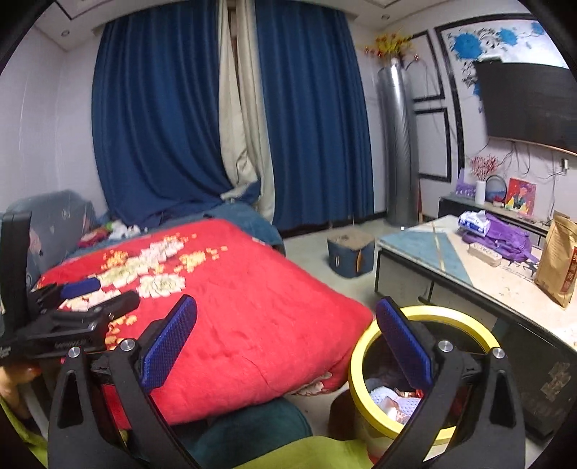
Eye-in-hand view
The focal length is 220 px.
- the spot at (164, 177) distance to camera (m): 1.59
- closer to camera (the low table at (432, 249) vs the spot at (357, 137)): low table at (432, 249)
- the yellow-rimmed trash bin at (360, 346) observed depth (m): 0.30
